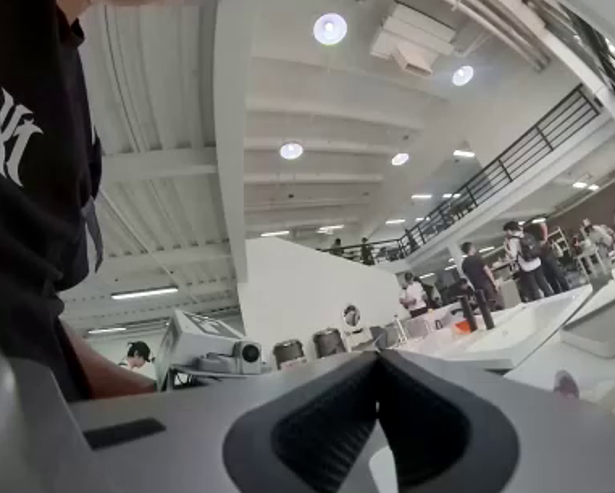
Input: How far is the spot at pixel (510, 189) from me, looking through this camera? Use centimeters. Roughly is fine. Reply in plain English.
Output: The estimated depth of the spot at pixel (510, 189) from the camera is 380cm.
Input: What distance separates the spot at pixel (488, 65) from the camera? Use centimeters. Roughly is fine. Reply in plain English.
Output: The spot at pixel (488, 65) is at a depth of 334cm.
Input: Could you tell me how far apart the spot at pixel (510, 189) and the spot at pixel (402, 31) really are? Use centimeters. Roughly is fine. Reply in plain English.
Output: distance from the spot at pixel (510, 189) to the spot at pixel (402, 31) is roughly 375cm
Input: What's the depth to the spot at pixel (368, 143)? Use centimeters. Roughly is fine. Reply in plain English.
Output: The range from the camera to the spot at pixel (368, 143) is 551cm.
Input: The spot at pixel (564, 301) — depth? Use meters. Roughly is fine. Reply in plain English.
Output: In camera coordinates, the spot at pixel (564, 301) has a depth of 0.62m.
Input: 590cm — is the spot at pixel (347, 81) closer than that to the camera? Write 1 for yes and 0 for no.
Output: 1
